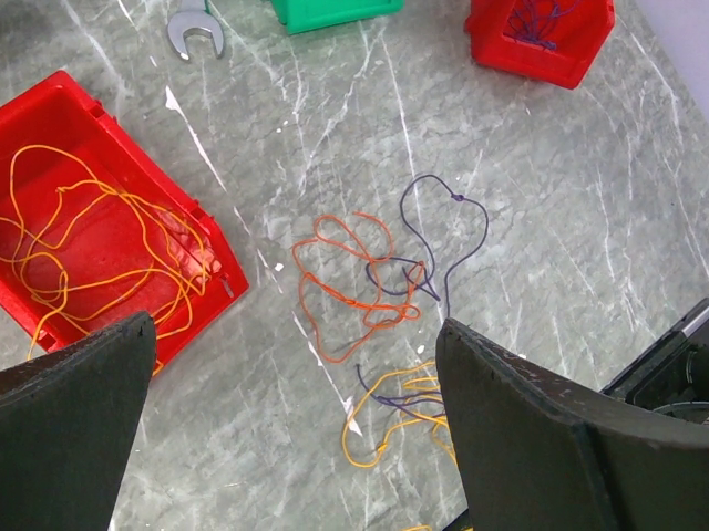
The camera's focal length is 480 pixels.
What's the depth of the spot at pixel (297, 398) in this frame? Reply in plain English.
It's about 37.3 cm away.
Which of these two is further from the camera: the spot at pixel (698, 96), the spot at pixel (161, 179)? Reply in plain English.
The spot at pixel (698, 96) is farther.
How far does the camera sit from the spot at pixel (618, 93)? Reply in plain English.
About 59.1 cm.
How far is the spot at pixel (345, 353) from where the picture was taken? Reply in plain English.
The camera is 39.6 cm from the spot at pixel (345, 353).
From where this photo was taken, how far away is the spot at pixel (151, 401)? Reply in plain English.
Approximately 33.2 cm.
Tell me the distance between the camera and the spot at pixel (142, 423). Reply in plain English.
Roughly 32.7 cm from the viewpoint.
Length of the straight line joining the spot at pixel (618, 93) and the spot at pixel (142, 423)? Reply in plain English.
62.0 cm
